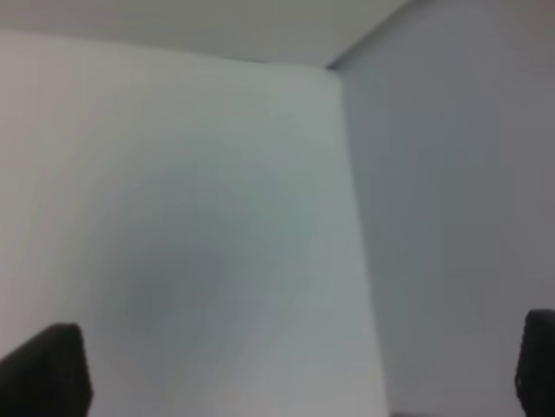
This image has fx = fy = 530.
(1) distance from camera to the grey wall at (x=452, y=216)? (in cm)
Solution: 45
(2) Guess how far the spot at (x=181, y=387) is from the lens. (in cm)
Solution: 44
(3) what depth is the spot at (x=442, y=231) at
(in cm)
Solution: 46
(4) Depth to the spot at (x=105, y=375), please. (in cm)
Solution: 42
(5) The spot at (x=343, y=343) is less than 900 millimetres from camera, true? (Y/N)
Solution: Y
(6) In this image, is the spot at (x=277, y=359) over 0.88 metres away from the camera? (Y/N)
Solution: N
